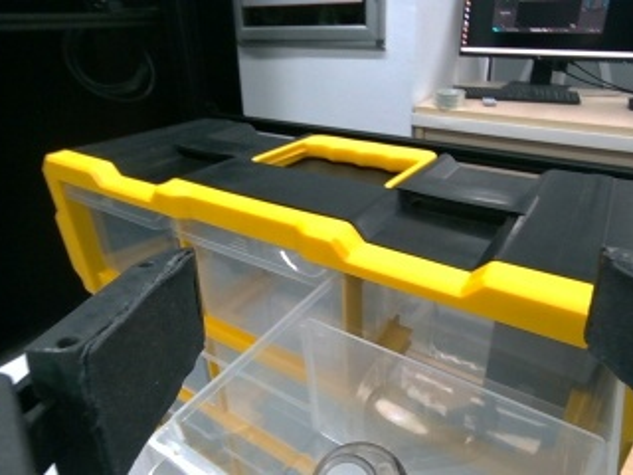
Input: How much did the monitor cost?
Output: I can't tell the monitor's price from the photo.
Input: I need to know: is the drawer at (384, 394) nearer the camera than the surface at (582, 26) is? Reply YES or NO.
Output: YES
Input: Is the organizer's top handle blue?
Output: No, it's yellow.
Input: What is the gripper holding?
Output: Nothing, as far as can be seen.
Input: Estimate the true distance between the surface at (95, 127) and the surface at (210, 20). Measure in m. Number only.
Output: 0.52
